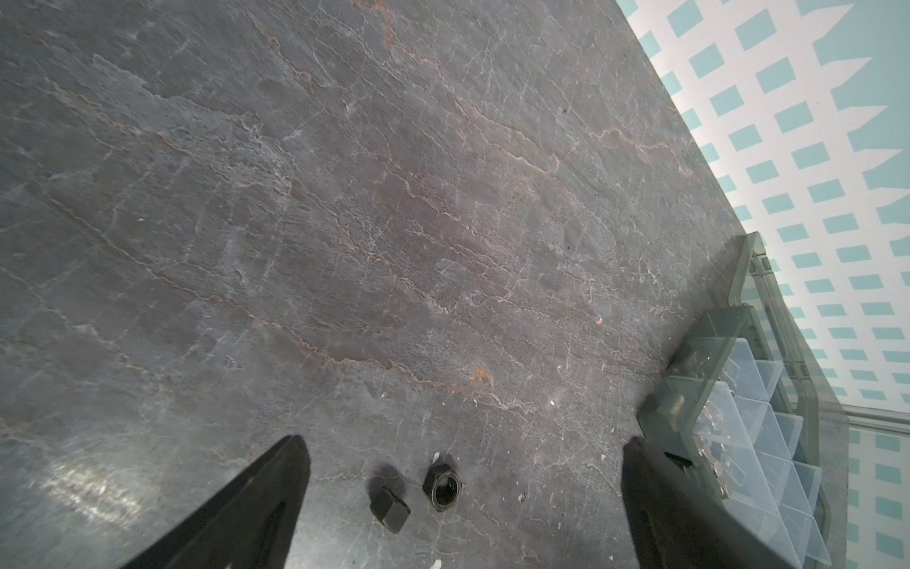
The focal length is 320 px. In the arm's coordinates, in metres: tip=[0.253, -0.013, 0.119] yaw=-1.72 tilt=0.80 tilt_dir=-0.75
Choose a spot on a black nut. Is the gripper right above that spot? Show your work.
Black nut: at (441, 482)
Going straight down, the gripper lands at: (362, 395)
Error right in the picture ~ 0.051 m
Error up in the picture ~ -0.054 m
Picture right, in the arm's axes = (cos(yaw), sin(yaw)) = (cos(-1.72), sin(-1.72)) = (-0.149, -0.989)
Picture up, in the arm's axes = (-sin(yaw), cos(yaw)) = (0.989, -0.149)
Move = error right * picture right + error up * picture up = 0.051 * (-0.149, -0.989) + (-0.054) * (0.989, -0.149) = (-0.061, -0.042) m
Target = tip + move = (0.253, -0.013) + (-0.061, -0.042) = (0.192, -0.055) m
Length of the move = sqrt((-0.061)**2 + (-0.042)**2) = 0.074 m
Lined up (within 0.02 m)? 0.074 >= 0.02, so no
